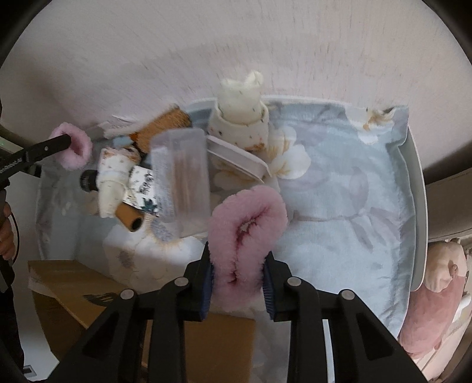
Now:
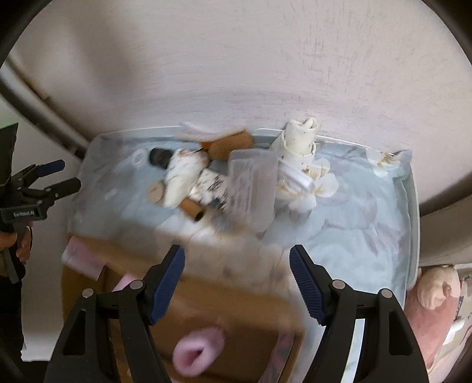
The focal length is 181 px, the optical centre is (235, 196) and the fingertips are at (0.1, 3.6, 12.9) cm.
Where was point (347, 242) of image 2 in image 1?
[328, 238]
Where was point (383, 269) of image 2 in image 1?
[381, 268]
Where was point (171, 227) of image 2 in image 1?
[116, 239]
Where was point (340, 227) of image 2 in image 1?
[317, 219]
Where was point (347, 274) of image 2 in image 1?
[331, 281]
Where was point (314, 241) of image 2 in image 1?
[282, 241]
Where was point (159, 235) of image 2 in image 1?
[106, 249]
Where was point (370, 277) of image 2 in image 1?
[363, 281]
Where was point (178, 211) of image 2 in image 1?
[118, 220]
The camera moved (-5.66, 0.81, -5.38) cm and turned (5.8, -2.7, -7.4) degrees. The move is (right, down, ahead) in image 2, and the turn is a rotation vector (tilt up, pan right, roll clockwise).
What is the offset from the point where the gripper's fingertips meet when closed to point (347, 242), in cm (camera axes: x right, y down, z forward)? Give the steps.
Match in image 1: (328, 238)
Lens distortion: too large to triangulate
Estimated depth ≈ 20.5 cm
Right of the camera ≈ 15.0 cm
Down from the camera ≈ 6.2 cm
From the fingertips = (right, down, depth) - fingertips = (15.0, 6.2, 20.5) - (0.1, 3.6, 12.9) = (14.9, 2.6, 7.6) cm
Between the fingers? no
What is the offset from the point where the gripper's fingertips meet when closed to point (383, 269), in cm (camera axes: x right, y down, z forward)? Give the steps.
Match in image 1: (381, 268)
Lens distortion: large, but it mostly cancels out here
Without the rotation = (381, 268) rotated by (-5.8, 2.7, 7.4) degrees = (391, 315)
Shift in y = 315 - 269 = 46 px
Pixels from centre = 315 - 196 = 119 px
Depth = (focal length * move down - pixels from centre * move ahead) / shift = (181 * 0.81 - 119 * (-5.38)) / 46 = (146.61 - (-640.22)) / 46 = 786.83 / 46 = 17.1 cm
Right of the camera ≈ 20.3 cm
Down from the camera ≈ 10.1 cm
From the fingertips = (right, down, depth) - fingertips = (20.3, 10.1, 17.1) - (0.1, 3.6, 12.9) = (20.2, 6.5, 4.2) cm
Between the fingers? no
